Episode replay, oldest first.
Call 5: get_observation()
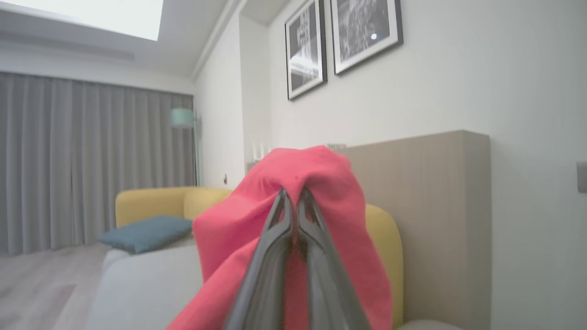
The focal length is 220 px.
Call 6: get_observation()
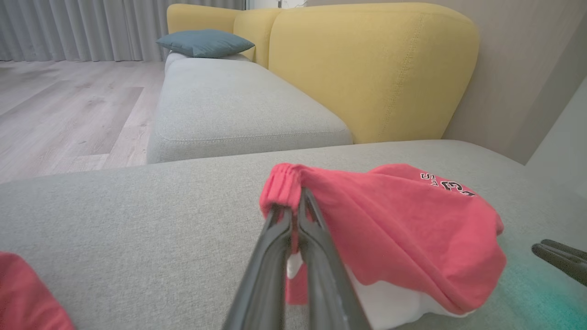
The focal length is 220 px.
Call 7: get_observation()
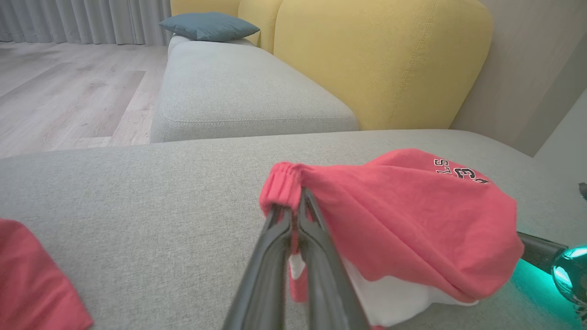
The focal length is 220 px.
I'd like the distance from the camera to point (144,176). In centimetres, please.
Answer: 26.2
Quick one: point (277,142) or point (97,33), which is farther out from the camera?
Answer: point (97,33)
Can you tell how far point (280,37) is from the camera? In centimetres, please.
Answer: 128.9
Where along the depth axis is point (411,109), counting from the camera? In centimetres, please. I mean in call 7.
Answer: 62.6
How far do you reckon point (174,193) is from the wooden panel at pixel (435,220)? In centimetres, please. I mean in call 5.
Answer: 252.2
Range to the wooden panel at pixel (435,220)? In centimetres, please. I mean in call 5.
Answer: 67.1
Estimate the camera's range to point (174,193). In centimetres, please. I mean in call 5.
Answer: 247.9
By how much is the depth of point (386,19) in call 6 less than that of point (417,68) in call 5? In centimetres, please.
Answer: 34.3
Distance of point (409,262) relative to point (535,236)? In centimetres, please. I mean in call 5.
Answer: 38.9
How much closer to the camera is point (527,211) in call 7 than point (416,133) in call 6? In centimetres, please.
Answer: 38.2
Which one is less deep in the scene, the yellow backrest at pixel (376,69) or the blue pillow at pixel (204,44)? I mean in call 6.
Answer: yellow backrest
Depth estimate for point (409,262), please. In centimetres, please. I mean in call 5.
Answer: 73.6
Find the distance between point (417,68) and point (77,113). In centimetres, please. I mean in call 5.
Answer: 364.8
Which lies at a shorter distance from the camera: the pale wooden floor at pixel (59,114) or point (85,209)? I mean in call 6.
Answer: point (85,209)
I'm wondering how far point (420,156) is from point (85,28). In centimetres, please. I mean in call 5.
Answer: 332.1
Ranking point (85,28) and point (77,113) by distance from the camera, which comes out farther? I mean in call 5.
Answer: point (77,113)
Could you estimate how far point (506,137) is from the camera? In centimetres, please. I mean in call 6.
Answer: 61.9
